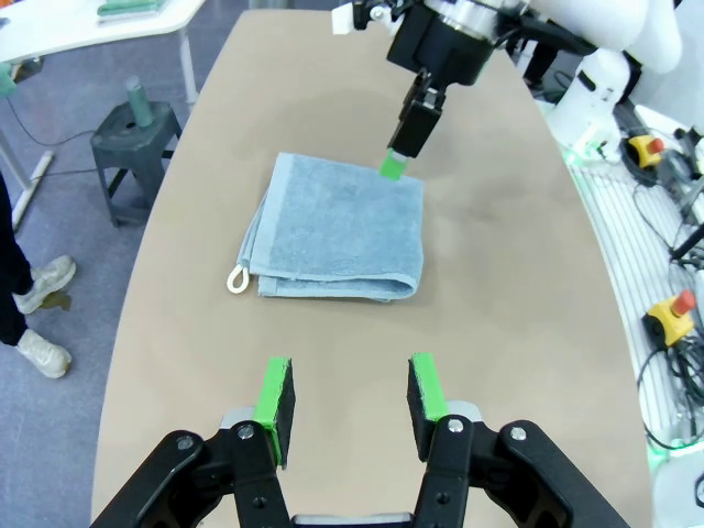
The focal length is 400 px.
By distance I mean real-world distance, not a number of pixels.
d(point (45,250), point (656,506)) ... 206.9 cm.
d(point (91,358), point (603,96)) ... 167.5 cm.
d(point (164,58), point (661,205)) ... 265.6 cm.
